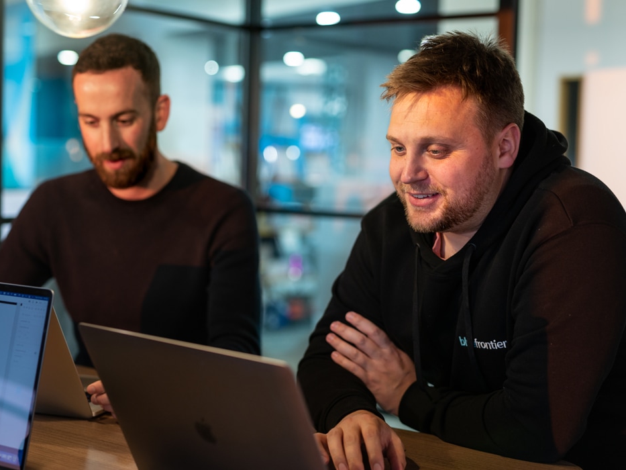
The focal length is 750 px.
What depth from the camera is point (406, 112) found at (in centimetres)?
155

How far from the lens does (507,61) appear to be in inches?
63.0

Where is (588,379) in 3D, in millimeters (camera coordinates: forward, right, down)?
(1360, 500, 263)

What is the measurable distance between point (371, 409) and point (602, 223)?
568 millimetres

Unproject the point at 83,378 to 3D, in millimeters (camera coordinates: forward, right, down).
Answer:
(1770, -541, 338)

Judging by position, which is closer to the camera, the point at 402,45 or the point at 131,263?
the point at 131,263

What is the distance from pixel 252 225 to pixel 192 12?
2.67m

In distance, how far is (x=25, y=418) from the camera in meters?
1.20

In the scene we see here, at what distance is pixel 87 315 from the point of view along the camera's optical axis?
227cm

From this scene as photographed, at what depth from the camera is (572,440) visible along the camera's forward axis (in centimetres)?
136

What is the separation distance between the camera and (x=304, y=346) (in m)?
4.64

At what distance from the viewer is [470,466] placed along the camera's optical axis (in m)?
1.33

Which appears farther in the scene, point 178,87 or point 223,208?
point 178,87

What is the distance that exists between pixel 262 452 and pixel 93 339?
1.02ft

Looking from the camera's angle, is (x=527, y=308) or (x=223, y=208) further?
(x=223, y=208)

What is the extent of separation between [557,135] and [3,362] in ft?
4.04

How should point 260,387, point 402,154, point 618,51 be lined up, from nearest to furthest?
point 260,387
point 402,154
point 618,51

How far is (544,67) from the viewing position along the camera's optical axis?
361cm

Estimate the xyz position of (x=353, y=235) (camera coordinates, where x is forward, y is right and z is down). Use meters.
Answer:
(4.38, 0.24, 0.00)

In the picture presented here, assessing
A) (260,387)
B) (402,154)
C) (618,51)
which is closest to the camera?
(260,387)

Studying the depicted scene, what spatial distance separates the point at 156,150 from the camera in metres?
2.30

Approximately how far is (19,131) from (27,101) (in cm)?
16

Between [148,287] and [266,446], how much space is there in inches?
49.5
